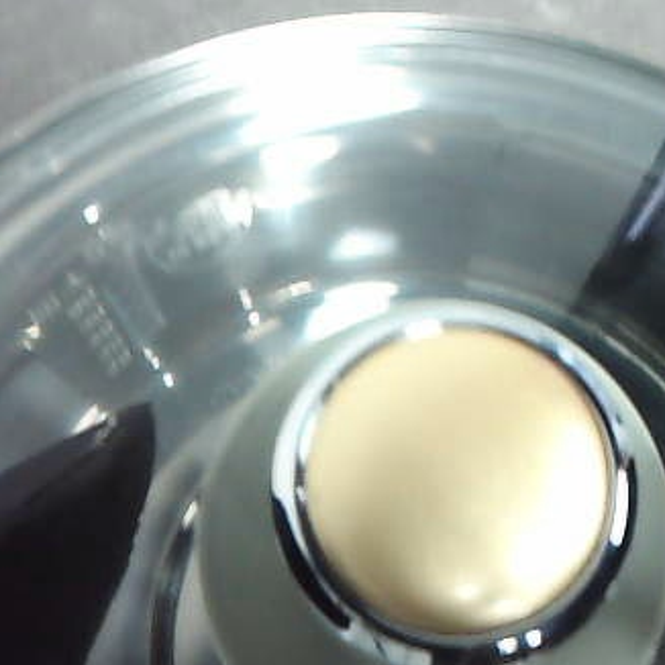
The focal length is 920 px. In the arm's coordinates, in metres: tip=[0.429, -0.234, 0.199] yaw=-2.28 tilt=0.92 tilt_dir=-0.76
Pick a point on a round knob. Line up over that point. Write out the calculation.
Round knob: at (459, 486)
Going straight down, the gripper lands at: (469, 429)
Error right in the picture ≈ -0.002 m
Error up in the picture ≈ -0.012 m
Picture right, in the arm's axes = (cos(yaw), sin(yaw)) = (cos(-2.28), sin(-2.28)) = (-0.651, -0.759)
Picture up, in the arm's axes = (-sin(yaw), cos(yaw)) = (0.759, -0.651)
Move = error right · picture right + error up · picture up = -0.002 · (-0.651, -0.759) + (-0.012) · (0.759, -0.651) = (-0.008, 0.009) m
Target = tip + move = (0.429, -0.234) + (-0.008, 0.009) = (0.421, -0.225) m
Distance to move = √((-0.008)² + 0.009²) = 0.012 m
Lined up before moving (within 0.02 m)? 0.012 < 0.02, so yes
